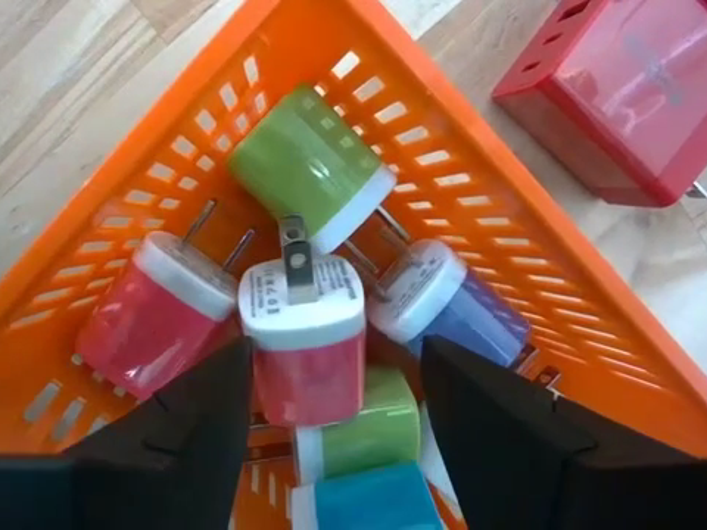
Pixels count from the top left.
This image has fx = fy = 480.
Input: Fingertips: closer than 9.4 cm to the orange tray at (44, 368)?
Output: yes
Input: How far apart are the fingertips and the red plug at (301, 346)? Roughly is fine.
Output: It's 2 cm.
